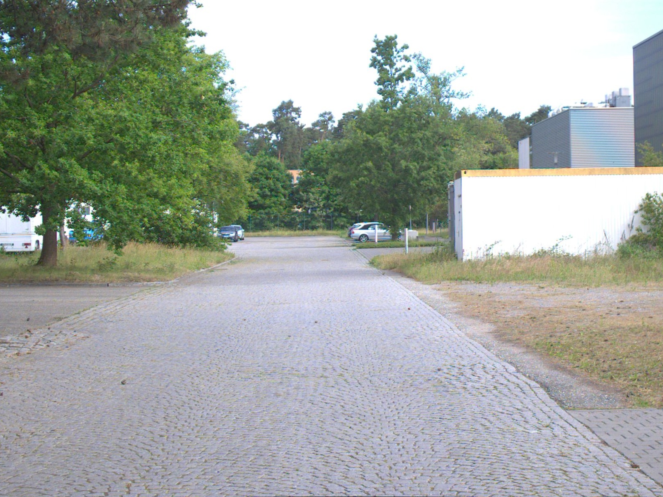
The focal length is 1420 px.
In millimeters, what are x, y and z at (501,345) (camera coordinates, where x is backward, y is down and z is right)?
(-16979, 1155, 2031)

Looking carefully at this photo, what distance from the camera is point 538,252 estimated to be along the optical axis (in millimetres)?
38106

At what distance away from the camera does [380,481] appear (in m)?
8.30

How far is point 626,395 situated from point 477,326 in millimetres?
7645

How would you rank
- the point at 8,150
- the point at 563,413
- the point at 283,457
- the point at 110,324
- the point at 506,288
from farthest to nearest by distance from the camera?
1. the point at 8,150
2. the point at 506,288
3. the point at 110,324
4. the point at 563,413
5. the point at 283,457

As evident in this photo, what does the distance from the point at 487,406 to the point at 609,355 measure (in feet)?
14.5

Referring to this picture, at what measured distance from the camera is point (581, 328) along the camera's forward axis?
19317 millimetres

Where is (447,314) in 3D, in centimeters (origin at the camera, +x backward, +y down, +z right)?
(-2231, 103, 183)

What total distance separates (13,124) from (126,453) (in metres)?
34.8

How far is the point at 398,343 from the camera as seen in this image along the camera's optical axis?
17.3m

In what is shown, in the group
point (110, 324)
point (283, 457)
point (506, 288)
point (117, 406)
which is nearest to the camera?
point (283, 457)

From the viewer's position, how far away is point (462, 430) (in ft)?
33.4

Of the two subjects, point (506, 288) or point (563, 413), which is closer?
point (563, 413)

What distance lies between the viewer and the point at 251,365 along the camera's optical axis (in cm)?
1517

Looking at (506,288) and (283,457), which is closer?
(283,457)

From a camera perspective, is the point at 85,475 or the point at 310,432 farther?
the point at 310,432

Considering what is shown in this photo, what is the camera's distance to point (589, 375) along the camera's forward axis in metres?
13.6

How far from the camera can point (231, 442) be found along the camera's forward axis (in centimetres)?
987

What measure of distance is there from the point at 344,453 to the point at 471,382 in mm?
3821

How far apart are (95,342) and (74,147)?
1806 centimetres

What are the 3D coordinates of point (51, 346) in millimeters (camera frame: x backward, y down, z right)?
(-17862, 1220, -3521)

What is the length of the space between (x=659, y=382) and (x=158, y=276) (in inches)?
1046

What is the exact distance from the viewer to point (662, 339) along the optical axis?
17.7 meters
